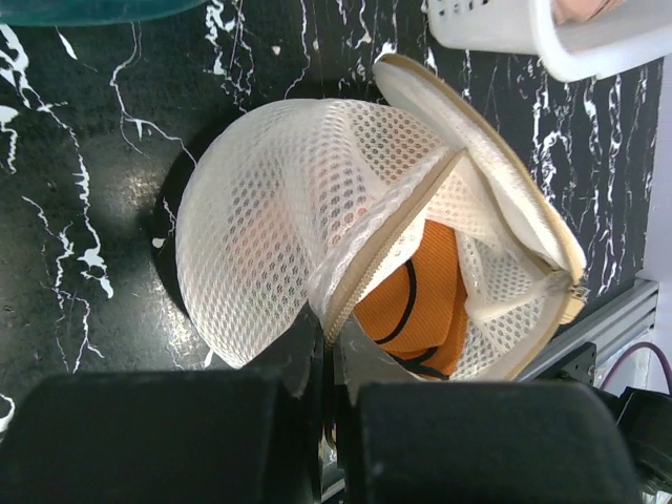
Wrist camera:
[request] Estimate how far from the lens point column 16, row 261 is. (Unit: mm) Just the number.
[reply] 182
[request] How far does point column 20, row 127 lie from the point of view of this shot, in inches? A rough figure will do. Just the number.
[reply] 7
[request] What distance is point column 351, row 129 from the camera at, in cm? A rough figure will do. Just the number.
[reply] 17
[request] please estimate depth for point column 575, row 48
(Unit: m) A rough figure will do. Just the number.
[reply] 0.23
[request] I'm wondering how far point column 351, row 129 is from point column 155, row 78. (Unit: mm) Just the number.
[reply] 105
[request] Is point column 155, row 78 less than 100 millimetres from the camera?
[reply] no
